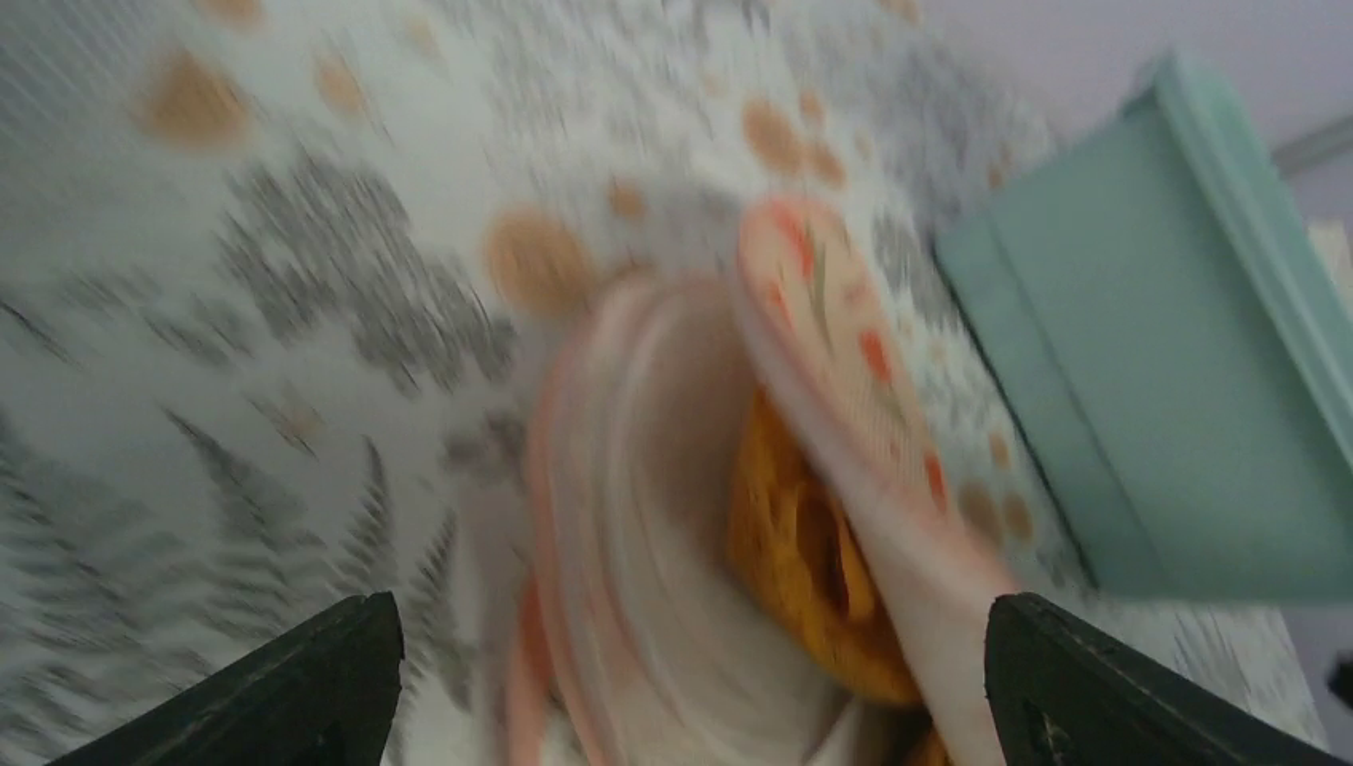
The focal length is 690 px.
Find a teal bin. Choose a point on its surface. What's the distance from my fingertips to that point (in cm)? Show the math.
Where the fingertips would meet: pixel (692, 631), depth ≈ 9.5 cm
Teal bin: pixel (1162, 327), depth ≈ 33.2 cm
Forward = object depth - fingertip depth = 33.2 - 9.5 = 23.7 cm
Right of the fingertips ≈ 23.2 cm
Down from the fingertips ≈ -6.0 cm
Distance = √(forward² + right² + down²) = √(23.7² + 23.2² + (-6.0)²) = 33.7 cm
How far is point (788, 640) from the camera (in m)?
0.20
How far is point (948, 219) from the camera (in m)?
0.46
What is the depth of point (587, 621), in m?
0.17
